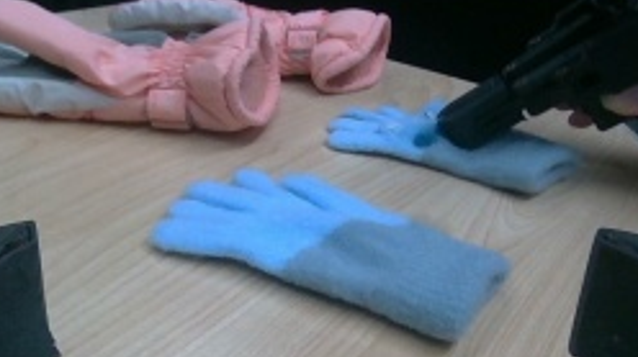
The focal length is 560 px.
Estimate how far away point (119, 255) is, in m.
0.221
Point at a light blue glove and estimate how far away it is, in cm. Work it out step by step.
Position in the image: (291, 227)
Endpoints: (184, 195), (490, 295)
Apparent size = √((490 − 184)² + (295 − 195)²) = 322 px
Actual size ≈ 13.0 cm
Depth = focal length × actual size / apparent size = 560 × 13.0 / 322 = 22.6 cm
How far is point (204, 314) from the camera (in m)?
0.196
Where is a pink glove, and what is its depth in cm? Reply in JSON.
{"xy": [330, 42], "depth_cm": 39.1}
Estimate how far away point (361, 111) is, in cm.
34.9
